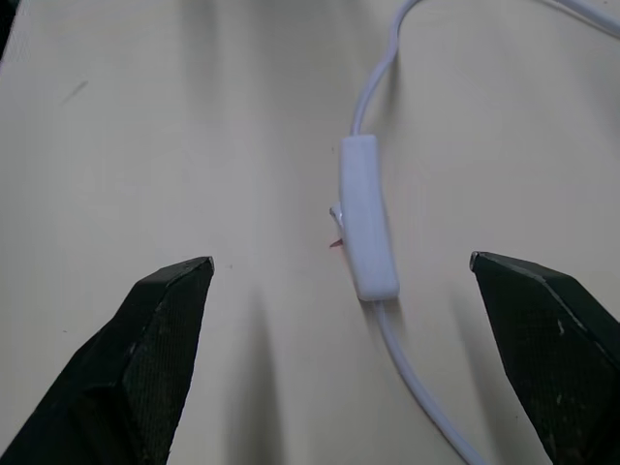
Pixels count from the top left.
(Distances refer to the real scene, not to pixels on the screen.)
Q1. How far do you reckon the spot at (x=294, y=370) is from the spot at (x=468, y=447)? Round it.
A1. About 6 centimeters.

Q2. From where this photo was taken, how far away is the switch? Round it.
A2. It's about 15 centimeters away.

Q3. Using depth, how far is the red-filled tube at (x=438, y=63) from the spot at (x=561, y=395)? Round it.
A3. I don't see a red-filled tube.

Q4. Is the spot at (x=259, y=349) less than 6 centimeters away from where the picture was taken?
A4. no

